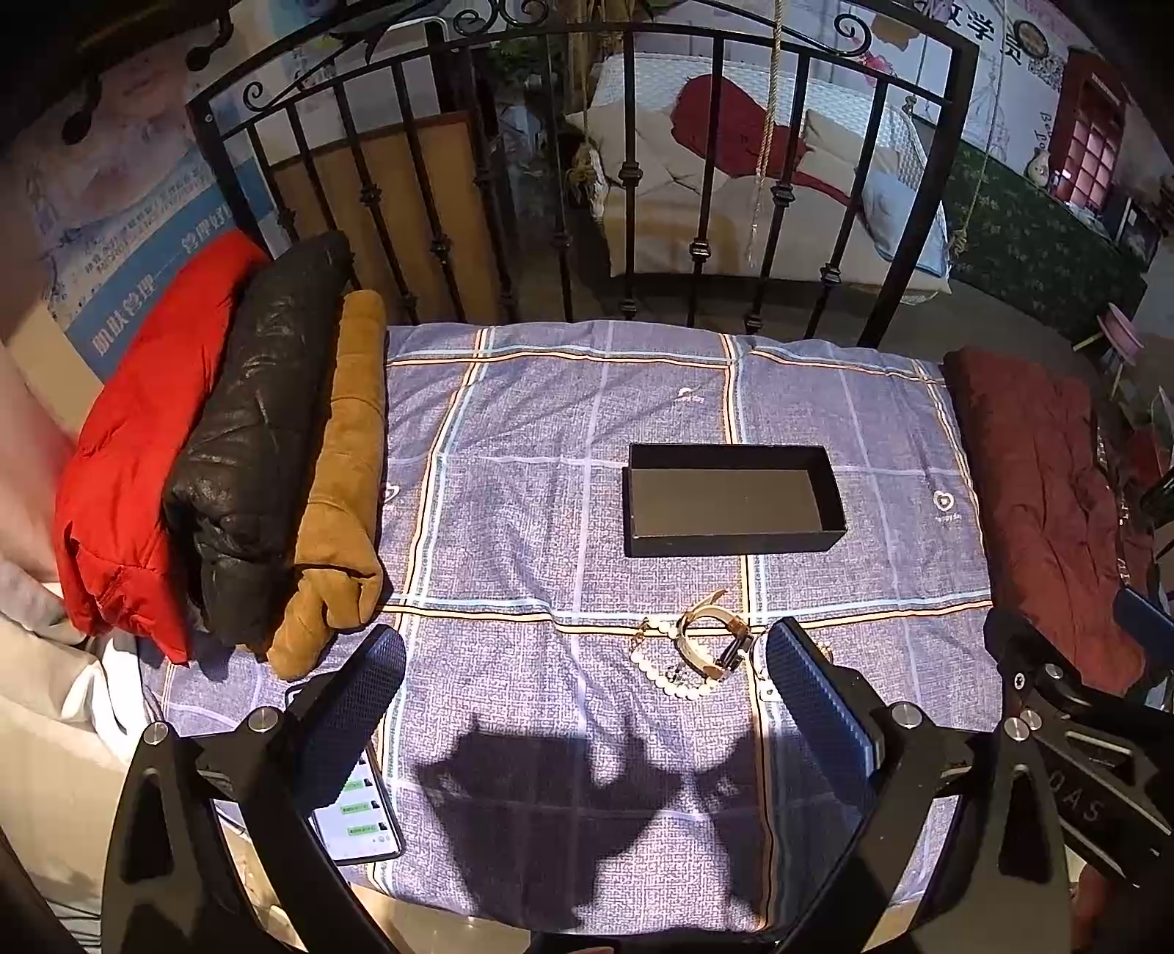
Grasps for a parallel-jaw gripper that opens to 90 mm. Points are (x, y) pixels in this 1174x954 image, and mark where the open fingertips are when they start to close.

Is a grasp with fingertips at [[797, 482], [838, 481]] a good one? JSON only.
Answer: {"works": true}

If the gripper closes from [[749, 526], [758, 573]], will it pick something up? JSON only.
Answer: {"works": true}

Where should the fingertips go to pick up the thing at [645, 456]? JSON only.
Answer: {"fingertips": [[753, 525], [765, 574]]}

